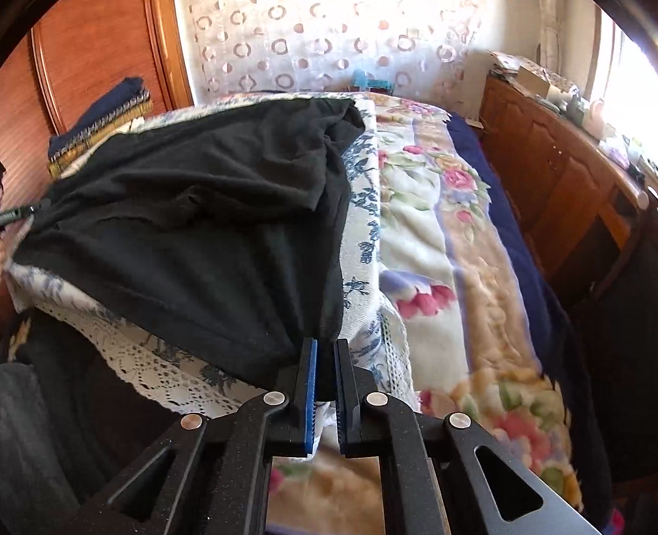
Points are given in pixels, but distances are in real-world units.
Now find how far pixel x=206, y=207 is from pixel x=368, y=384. roughly 188 millimeters
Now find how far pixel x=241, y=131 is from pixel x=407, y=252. roughly 371 millimeters
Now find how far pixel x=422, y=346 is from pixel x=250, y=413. roughly 391 millimeters
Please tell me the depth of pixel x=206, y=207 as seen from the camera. roughly 205 millimeters
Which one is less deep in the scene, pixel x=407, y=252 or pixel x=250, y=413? pixel x=250, y=413
